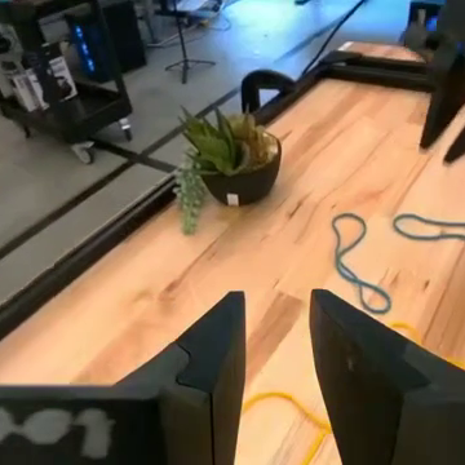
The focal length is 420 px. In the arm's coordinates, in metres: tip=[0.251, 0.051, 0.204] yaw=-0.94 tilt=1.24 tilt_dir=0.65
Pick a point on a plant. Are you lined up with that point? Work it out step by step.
Plant: at (230, 158)
Spot straight below the gripper: below the image
Gap right in the image ≈ -0.032 m
Gap up in the image ≈ 0.322 m
Image right, in the arm's axes = (cos(yaw), sin(yaw)) = (cos(-0.94), sin(-0.94)) = (0.590, -0.808)
Image up, in the arm's axes = (-sin(yaw), cos(yaw)) = (0.808, 0.590)
Move = gap right × image right + gap up × image up = -0.032 × (0.590, -0.808) + 0.322 × (0.808, 0.590) = (0.241, 0.216) m
Goal = tip + move = (0.251, 0.051) + (0.241, 0.216) = (0.492, 0.267) m
Length of the move = √(0.241² + 0.216²) = 0.324 m
Lined up (within 0.02 m)? 0.324 ≥ 0.02, so no
